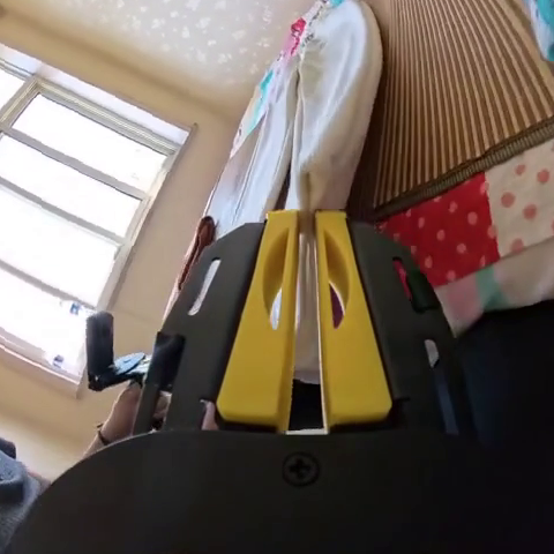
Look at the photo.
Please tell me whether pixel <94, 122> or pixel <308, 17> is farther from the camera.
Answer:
Pixel <94, 122>.
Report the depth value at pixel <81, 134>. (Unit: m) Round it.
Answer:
1.9 m.
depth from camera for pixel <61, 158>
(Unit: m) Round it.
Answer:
1.8 m.
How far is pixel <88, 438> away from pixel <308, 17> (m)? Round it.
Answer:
2.4 m.
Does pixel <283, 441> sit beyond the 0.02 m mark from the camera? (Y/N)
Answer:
Y.
